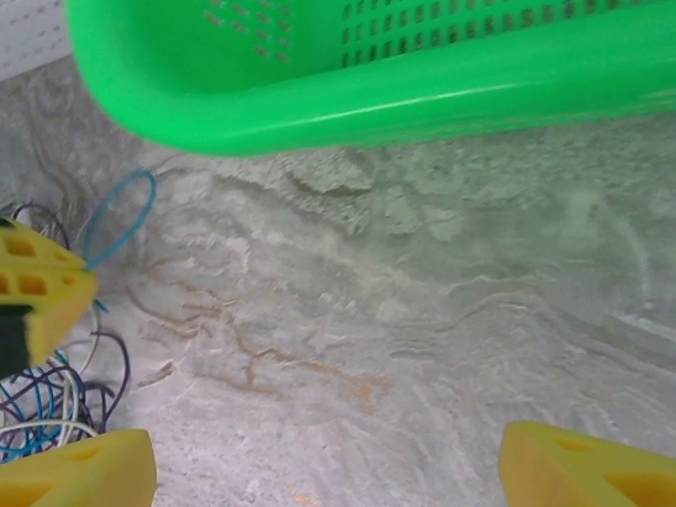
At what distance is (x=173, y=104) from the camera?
0.377 feet

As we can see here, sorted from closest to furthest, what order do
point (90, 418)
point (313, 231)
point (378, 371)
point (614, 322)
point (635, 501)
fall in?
point (635, 501), point (614, 322), point (378, 371), point (313, 231), point (90, 418)

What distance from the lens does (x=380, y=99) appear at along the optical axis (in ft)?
0.297

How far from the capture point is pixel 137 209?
0.811 ft

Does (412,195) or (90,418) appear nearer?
(412,195)

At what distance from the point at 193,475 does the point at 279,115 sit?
0.566 ft

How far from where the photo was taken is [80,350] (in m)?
0.246

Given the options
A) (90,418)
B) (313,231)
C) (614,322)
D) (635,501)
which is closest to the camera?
(635,501)

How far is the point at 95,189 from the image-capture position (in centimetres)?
26.3

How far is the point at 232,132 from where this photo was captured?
0.105 meters

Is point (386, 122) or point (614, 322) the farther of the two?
point (614, 322)

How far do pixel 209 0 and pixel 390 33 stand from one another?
0.241 ft

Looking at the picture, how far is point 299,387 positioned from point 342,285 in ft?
0.148

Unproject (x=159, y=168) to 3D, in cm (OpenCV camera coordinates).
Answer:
(-9.2, -4.4, 24.6)

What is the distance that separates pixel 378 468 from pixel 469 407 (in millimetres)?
41

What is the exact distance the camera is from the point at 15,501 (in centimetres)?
7.0

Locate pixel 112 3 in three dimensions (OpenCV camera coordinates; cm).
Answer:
(-6.4, -7.1, 13.6)

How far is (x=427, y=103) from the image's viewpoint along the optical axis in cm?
8.8

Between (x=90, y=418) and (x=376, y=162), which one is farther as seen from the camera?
(x=90, y=418)

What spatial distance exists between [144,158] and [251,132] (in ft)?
0.564

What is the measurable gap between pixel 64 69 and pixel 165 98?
0.756 ft

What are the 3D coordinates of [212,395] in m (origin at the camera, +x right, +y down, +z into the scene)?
(-0.055, 0.063, 0.209)

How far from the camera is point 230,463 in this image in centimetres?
20.0
